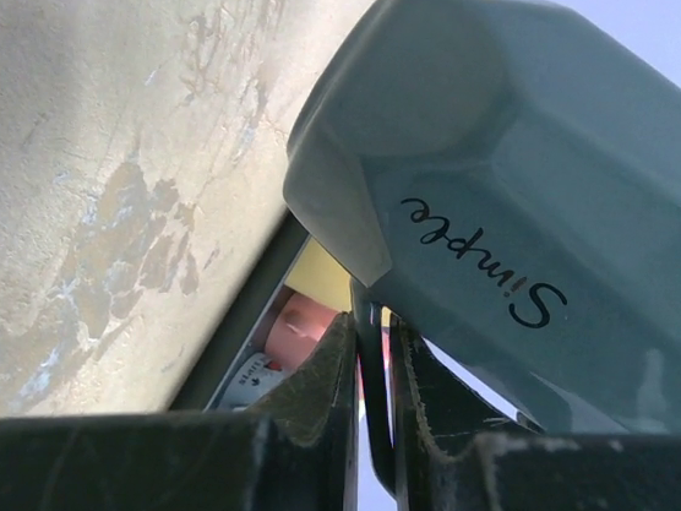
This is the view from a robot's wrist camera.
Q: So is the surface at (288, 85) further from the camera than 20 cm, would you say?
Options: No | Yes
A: Yes
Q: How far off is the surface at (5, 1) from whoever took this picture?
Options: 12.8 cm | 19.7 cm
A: 12.8 cm
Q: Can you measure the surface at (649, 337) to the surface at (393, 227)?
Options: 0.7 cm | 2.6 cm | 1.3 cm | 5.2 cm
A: 5.2 cm
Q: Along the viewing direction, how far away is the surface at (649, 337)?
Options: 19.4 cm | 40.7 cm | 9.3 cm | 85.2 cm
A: 9.3 cm
